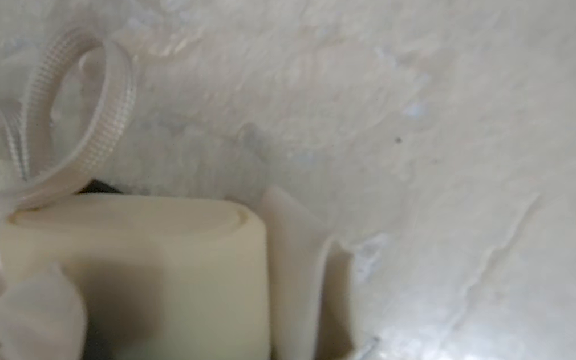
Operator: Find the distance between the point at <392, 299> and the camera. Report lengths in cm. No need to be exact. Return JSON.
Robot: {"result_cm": 9}
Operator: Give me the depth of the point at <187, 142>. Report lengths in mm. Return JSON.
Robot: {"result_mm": 82}
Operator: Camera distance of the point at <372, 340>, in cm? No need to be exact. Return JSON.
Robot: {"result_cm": 9}
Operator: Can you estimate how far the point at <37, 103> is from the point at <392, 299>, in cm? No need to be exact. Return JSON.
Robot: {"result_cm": 9}
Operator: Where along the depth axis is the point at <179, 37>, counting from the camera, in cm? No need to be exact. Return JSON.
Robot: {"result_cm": 8}
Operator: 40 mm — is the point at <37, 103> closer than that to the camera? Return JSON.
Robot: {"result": false}
